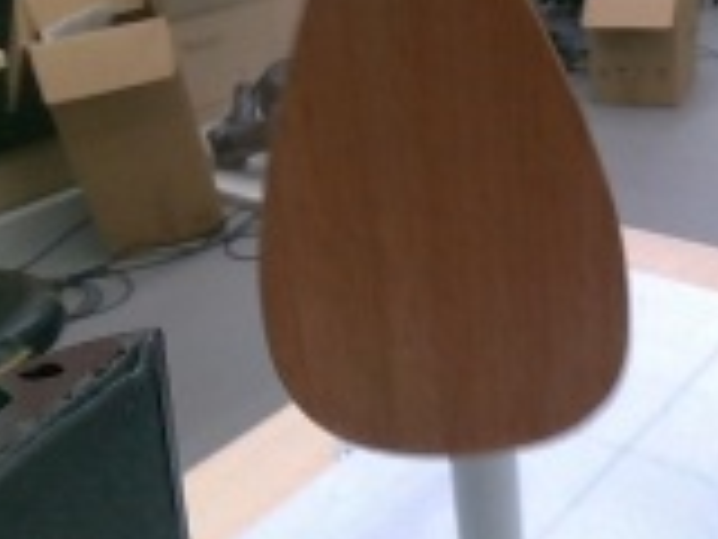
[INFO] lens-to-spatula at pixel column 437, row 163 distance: 19.8 cm
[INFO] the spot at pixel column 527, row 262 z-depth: 20.4 cm
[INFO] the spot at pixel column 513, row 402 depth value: 22.0 cm
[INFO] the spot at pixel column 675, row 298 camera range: 66.3 cm
